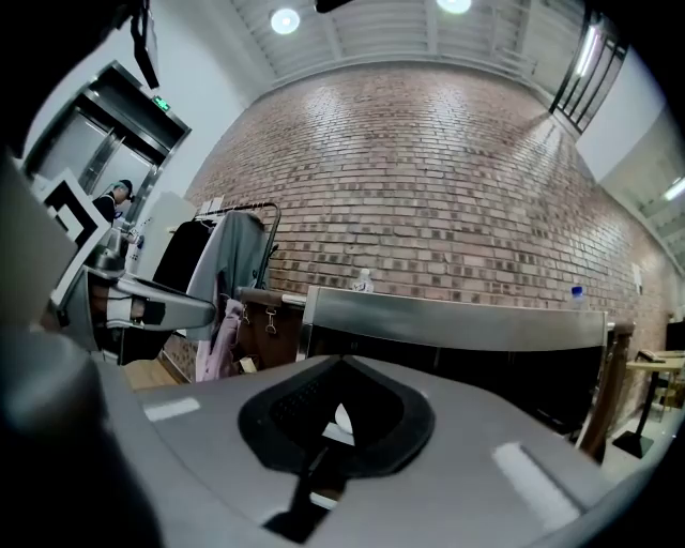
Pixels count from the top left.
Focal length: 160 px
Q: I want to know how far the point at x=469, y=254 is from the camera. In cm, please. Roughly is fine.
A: Maybe 69 centimeters.
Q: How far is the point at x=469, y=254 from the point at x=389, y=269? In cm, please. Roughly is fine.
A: Around 42 centimeters.
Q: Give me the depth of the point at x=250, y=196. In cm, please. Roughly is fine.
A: It's 120 centimeters away.
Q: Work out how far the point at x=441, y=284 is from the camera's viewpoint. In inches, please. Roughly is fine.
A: Around 27 inches.
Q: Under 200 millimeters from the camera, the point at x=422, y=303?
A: no
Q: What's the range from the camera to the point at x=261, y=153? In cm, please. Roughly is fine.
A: Roughly 136 centimeters from the viewpoint.
